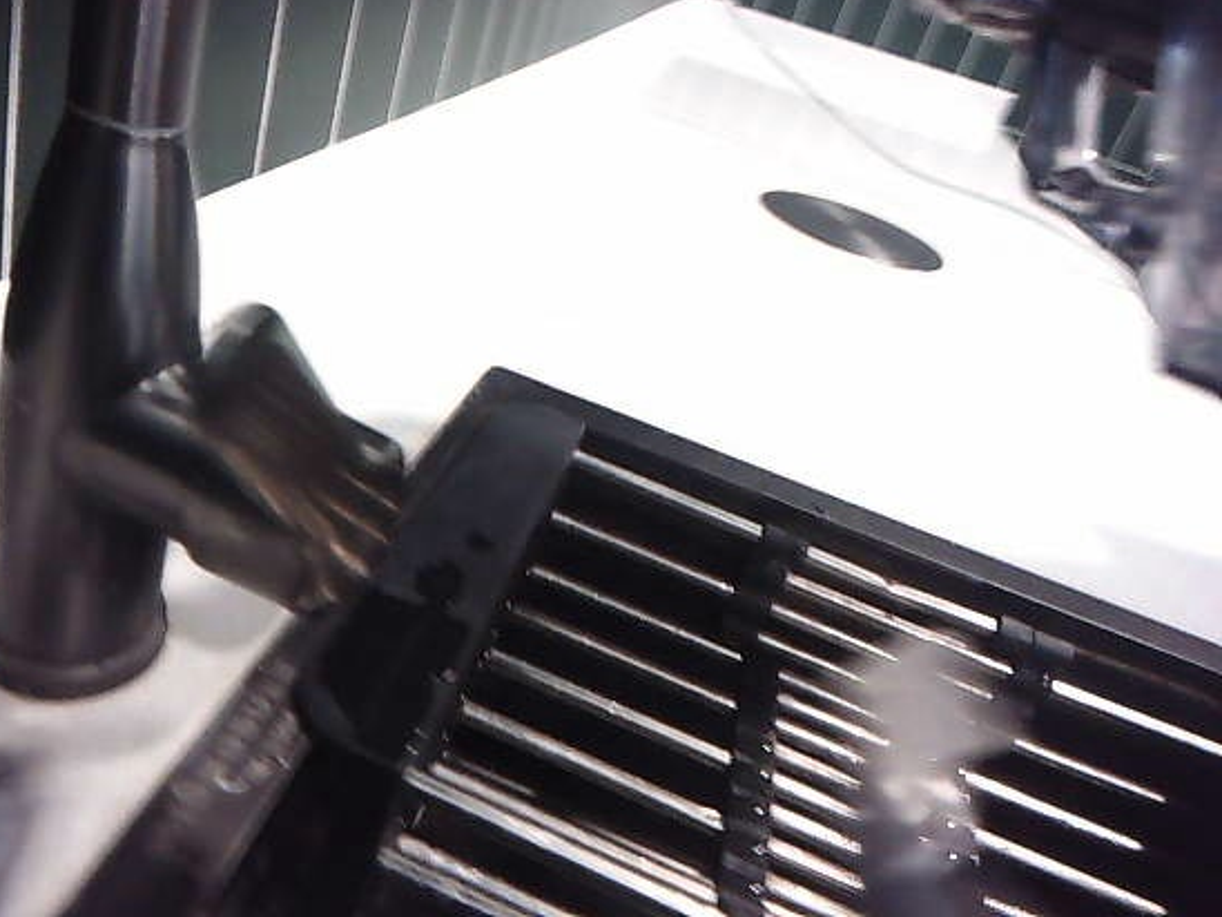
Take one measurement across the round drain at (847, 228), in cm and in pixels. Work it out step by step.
Physical span ≈ 16.6 cm
Endpoints: (760, 199), (940, 259)
Apparent span = sqrt((940 - 760)^2 + (259 - 199)^2) = 190 px
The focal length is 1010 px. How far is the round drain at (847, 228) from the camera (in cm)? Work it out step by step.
Distance from the camera = focal length * physical span / apparent span = 1010 * 16.6 / 190 = 88.2 cm
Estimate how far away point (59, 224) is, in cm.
20.5
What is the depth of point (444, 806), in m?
0.27
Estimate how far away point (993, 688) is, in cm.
42.3
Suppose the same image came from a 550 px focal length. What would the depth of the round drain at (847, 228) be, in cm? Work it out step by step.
Distance from the camera = focal length * physical span / apparent span = 550 * 16.6 / 190 = 48.1 cm
